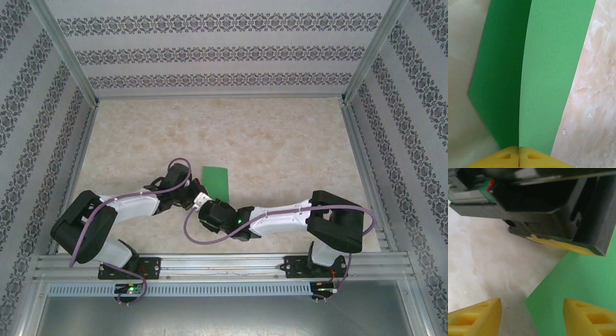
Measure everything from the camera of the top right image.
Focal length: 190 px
Vertical offset of the sheet seen at 554,42 w.r.t. gripper axis, tool frame. I need it in centimetres. Format: JSON Count down as positive.
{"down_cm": -4.6}
Still short of the sheet seen at 554,42 after the jaws advance 6.8cm straight ahead? Format: JSON
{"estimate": false}
Q: lateral offset of the sheet seen at 554,42 from the end effector's fingertips. I need it in centimetres. Format: JSON Use signs: + is left.
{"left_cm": -2.1}
